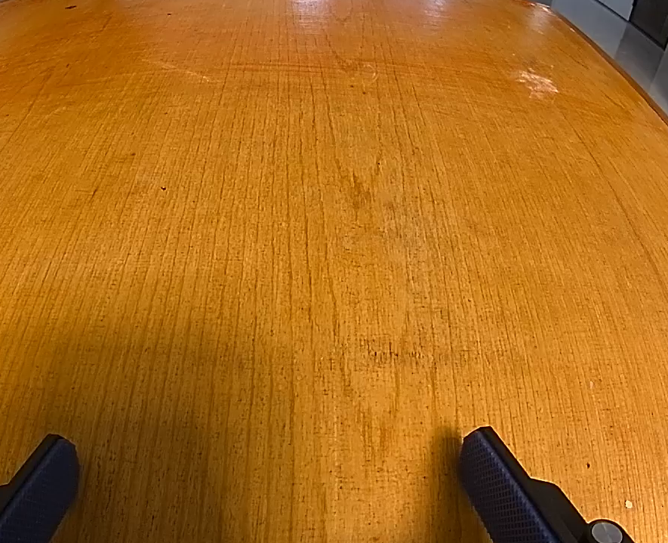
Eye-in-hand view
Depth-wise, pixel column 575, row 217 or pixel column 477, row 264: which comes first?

pixel column 477, row 264

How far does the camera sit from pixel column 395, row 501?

10.1 cm

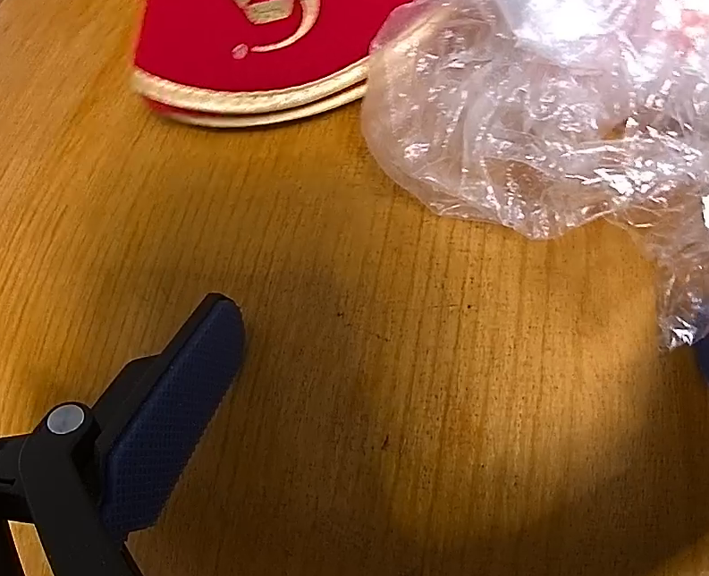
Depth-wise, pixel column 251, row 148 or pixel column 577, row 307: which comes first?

pixel column 577, row 307

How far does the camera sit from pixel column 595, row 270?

11.5 cm

